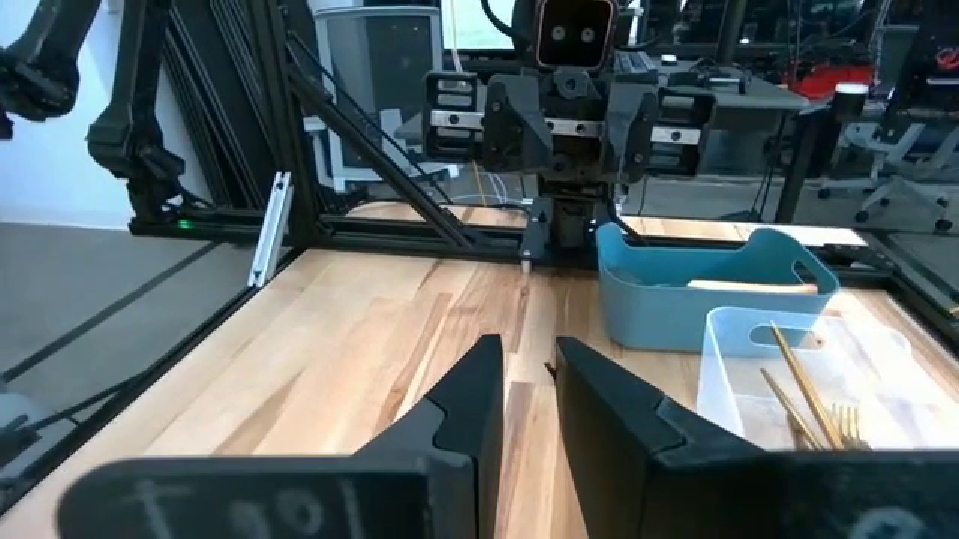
Operator: Is the gold fork at (844,412) inside 60 cm of the manipulator's finger tips? Yes or no?
Robot: yes
Operator: wrist camera vertical offset from the gripper's centerline to the gold utensil at (811,396)
(in cm)
Robot: down: 15.8 cm
Operator: Quick check: fingertips to the gold utensil at (811,396), along the approach axis, how far? (in cm)
Robot: 20.6 cm
Operator: The gold utensil at (811,396) on the left side of the tool? Yes or no?
Robot: no
